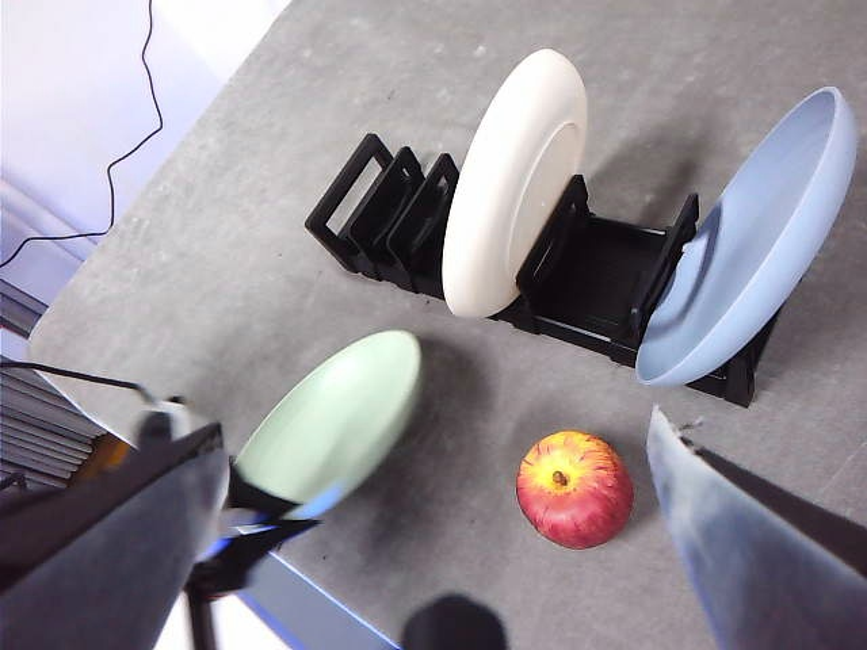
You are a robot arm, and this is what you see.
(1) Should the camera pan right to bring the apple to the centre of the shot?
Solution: yes
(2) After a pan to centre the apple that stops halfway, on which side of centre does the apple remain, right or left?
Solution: right
